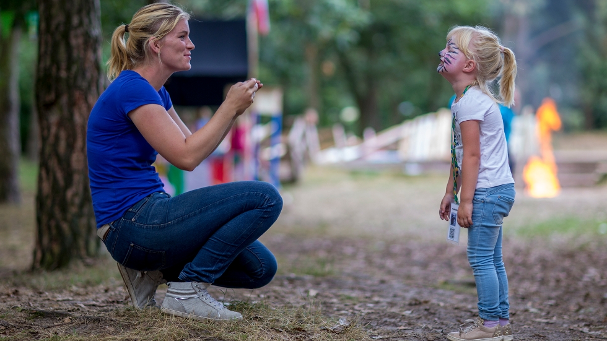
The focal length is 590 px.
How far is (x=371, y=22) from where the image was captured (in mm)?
24243

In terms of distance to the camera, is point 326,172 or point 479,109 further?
point 326,172

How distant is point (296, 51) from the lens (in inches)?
982

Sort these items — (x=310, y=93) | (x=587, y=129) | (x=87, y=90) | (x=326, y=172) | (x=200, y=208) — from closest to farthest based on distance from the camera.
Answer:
(x=200, y=208)
(x=87, y=90)
(x=326, y=172)
(x=310, y=93)
(x=587, y=129)

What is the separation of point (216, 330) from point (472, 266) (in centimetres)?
125

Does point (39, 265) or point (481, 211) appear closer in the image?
point (481, 211)

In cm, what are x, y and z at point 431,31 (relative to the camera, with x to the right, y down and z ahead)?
(519, -566, 2420)

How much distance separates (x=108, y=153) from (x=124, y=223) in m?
0.33

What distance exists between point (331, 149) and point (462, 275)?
1682 cm

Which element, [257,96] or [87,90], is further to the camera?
[257,96]

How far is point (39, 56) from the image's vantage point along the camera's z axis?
4.59 meters

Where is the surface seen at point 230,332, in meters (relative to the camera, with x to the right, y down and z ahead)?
(-0.34, 0.74, 2.72)

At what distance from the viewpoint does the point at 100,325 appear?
2812 mm

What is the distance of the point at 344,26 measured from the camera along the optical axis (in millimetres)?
16724

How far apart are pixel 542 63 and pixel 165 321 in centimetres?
3026

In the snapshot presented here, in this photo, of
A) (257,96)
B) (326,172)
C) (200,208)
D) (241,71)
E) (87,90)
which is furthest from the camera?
(326,172)

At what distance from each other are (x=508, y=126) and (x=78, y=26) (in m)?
4.73

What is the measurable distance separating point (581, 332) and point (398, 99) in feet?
112

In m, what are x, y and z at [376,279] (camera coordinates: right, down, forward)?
(0.62, 0.93, 5.05)

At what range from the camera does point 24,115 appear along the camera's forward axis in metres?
26.6

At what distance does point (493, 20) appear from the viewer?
25.5m

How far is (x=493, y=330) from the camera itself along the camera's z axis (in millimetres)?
2875

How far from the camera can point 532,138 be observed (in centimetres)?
1415
